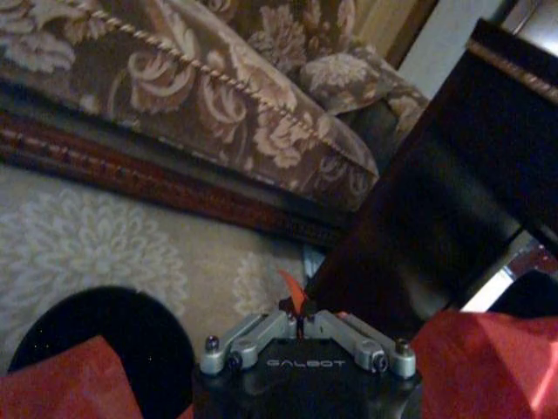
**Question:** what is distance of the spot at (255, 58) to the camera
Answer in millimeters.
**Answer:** 885 mm

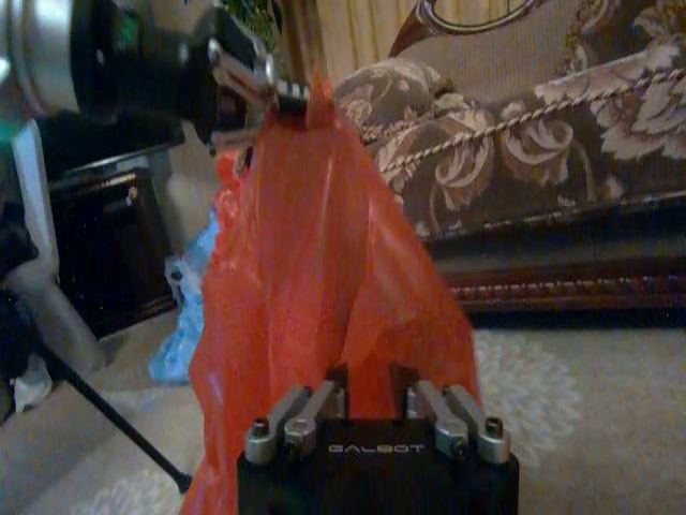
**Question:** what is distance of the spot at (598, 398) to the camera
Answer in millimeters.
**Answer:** 705 mm

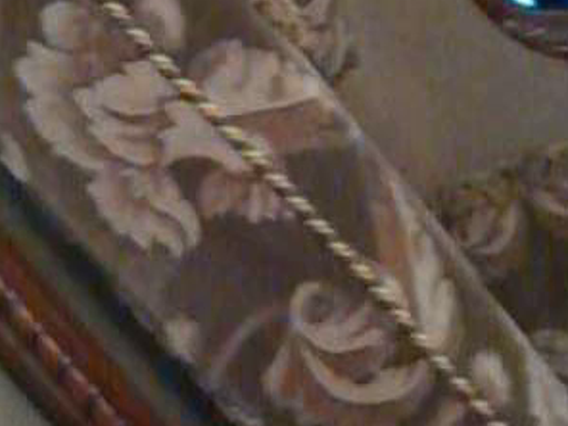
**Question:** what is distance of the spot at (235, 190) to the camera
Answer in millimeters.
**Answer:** 541 mm

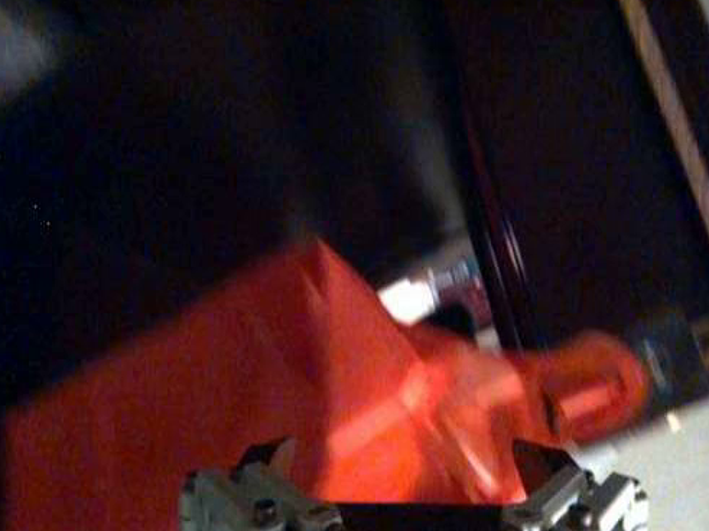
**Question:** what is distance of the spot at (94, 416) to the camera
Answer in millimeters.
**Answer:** 423 mm

